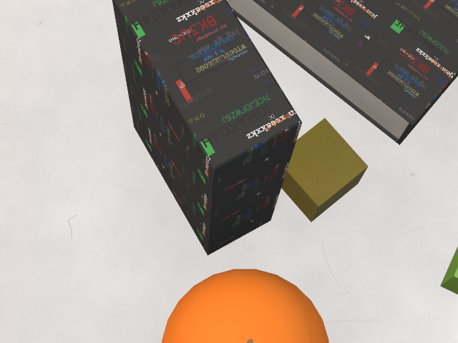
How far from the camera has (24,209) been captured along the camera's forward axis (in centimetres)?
55.7

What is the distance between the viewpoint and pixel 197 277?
55.0 cm

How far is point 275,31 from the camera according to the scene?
1.886 feet

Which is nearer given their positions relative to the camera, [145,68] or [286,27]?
[145,68]

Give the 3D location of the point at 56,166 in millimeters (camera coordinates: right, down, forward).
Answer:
(-95, -3, 565)

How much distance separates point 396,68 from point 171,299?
0.172 meters

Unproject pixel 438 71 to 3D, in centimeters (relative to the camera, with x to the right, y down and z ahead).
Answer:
(11.2, -5.4, 54.9)

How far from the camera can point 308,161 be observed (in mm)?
534

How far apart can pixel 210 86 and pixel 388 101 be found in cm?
16.9

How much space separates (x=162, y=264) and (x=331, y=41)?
0.150 metres

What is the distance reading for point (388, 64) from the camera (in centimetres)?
54.9

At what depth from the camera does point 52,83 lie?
57.8 cm

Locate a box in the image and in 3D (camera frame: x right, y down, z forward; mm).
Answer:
[207,113], at (-8, -23, 398)

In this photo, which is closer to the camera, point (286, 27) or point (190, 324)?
point (190, 324)

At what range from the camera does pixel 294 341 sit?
0.472 metres

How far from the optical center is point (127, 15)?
1.340 ft

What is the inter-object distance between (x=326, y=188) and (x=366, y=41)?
85mm

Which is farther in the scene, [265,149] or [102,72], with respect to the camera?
[102,72]
